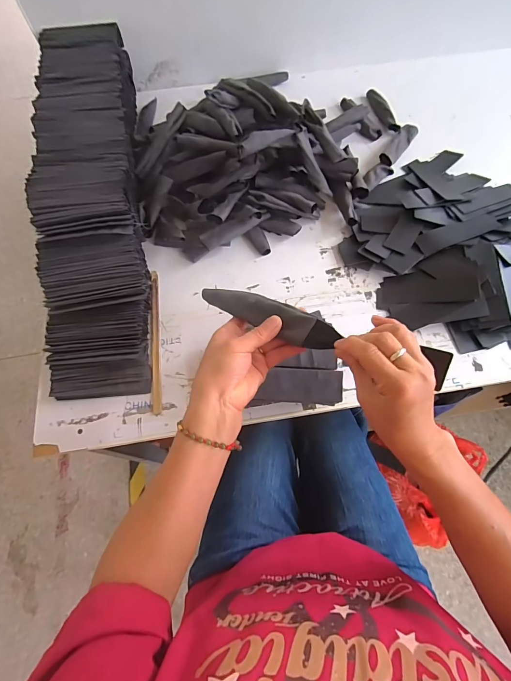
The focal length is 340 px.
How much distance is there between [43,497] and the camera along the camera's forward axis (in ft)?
3.989

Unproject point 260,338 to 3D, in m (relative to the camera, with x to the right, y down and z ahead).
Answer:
(0.006, -0.003, 0.365)

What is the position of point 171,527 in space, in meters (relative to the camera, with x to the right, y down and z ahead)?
(-0.082, 0.181, 0.330)

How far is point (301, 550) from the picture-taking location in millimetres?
423

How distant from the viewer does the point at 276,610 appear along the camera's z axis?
0.287 meters

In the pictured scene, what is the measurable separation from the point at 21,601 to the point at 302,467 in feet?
3.712

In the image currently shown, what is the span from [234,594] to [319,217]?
63.1 centimetres

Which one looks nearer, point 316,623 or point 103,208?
point 316,623

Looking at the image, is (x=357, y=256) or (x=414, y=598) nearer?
(x=414, y=598)

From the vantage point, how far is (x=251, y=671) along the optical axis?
0.742ft

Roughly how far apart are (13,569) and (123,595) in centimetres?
127.1

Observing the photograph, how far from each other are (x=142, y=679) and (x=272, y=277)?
55.3cm

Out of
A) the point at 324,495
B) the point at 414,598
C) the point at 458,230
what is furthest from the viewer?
the point at 458,230

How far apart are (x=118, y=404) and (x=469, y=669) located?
1.661 feet

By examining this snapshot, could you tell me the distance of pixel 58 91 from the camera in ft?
2.178

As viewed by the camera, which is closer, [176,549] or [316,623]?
[316,623]

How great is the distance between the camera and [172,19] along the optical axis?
782 mm

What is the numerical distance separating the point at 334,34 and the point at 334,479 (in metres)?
1.061

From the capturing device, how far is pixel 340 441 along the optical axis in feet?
1.948

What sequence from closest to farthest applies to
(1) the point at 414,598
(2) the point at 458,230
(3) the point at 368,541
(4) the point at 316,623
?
(4) the point at 316,623 < (1) the point at 414,598 < (3) the point at 368,541 < (2) the point at 458,230

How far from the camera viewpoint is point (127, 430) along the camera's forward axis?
53.8cm

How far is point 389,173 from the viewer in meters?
0.732

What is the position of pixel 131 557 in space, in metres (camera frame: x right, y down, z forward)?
(-0.118, 0.207, 0.324)
